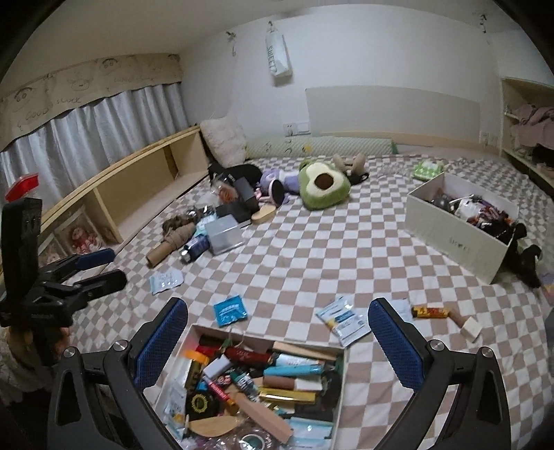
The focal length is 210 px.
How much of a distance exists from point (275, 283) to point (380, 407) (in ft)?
1.129

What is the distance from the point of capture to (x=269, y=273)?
1.676 ft

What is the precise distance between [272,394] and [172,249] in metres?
0.544

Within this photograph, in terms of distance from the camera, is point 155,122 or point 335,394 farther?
point 155,122

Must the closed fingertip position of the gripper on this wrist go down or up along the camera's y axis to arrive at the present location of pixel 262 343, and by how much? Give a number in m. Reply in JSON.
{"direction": "down", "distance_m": 0.134}

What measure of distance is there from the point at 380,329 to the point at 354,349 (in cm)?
27.5

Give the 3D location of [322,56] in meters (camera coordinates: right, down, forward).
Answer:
(0.250, -1.055, 0.886)

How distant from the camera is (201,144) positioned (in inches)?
42.98

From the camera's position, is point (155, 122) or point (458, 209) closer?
point (458, 209)

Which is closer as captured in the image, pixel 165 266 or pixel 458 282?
pixel 458 282

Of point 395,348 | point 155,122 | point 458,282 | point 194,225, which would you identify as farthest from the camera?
point 155,122

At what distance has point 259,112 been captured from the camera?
4.017 ft

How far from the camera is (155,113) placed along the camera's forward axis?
101.8cm

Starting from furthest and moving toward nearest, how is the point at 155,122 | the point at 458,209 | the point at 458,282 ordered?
the point at 155,122, the point at 458,209, the point at 458,282

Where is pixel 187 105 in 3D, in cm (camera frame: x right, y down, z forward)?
(-69.0, -100.2, 128.0)

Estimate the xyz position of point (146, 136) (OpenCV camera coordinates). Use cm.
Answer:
(-81.4, -62.5, 101.5)

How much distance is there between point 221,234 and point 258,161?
0.778 metres

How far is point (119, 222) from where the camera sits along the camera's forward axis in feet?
2.802

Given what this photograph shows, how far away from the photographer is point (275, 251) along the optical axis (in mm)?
575

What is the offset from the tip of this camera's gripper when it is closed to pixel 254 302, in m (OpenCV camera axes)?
(-0.055, 0.101, 0.316)

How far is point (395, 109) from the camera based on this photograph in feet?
3.156

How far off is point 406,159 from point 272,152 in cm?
77.3

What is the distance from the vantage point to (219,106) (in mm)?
1247

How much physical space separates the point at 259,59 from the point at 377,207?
115.3 centimetres

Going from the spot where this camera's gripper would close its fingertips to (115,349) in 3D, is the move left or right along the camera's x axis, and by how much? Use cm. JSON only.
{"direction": "left", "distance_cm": 6.6}

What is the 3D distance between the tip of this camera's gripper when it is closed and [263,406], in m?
0.208

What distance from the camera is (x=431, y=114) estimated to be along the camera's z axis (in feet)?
2.903
